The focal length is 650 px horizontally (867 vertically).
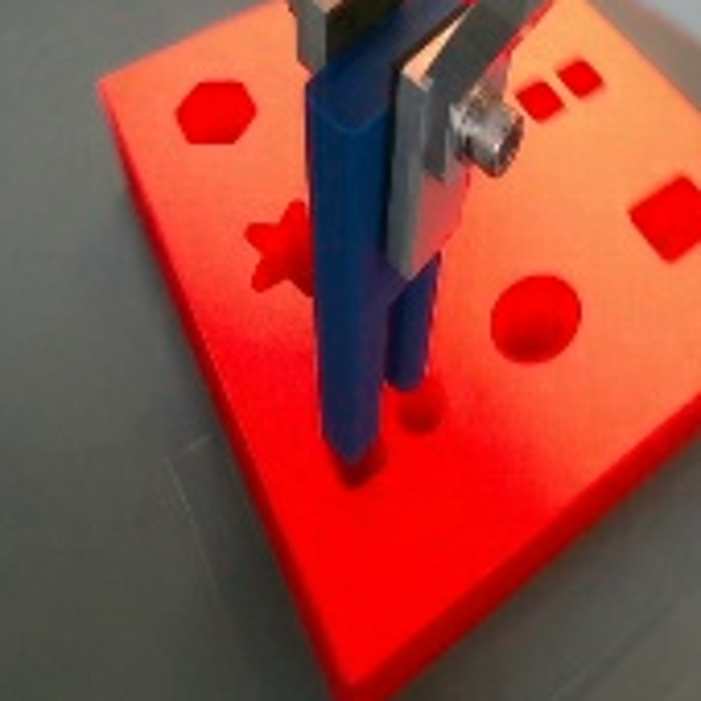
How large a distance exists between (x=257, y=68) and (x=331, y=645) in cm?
19.8

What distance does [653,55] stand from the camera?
0.383 metres

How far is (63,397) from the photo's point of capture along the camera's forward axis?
0.276 meters

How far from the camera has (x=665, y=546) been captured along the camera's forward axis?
253 mm

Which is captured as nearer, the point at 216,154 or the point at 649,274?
the point at 649,274

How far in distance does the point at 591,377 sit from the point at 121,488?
0.183 meters

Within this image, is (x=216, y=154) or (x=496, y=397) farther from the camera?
(x=216, y=154)

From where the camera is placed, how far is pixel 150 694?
22.6 cm

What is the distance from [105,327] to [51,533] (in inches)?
2.94

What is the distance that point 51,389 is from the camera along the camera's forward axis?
0.278 meters

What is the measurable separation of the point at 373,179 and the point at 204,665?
0.161 m

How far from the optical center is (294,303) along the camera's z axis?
0.238m

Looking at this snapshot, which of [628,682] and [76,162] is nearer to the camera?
[628,682]

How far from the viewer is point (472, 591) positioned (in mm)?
199

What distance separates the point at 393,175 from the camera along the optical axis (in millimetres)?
128

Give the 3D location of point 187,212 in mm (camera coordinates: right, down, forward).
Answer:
(-65, -42, 257)

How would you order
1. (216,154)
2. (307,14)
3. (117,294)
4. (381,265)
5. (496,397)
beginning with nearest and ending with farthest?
1. (307,14)
2. (381,265)
3. (496,397)
4. (216,154)
5. (117,294)

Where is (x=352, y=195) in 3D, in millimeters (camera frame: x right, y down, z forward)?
(0, -23, 128)

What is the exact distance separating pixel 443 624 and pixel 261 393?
8.2 centimetres

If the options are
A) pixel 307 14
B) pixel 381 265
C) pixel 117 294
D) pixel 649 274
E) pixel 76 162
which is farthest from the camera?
pixel 76 162

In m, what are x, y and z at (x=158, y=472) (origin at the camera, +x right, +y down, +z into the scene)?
(-0.078, 0.037, 0.263)

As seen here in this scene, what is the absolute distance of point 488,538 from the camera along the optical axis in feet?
0.662

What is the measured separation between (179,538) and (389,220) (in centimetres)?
15.7
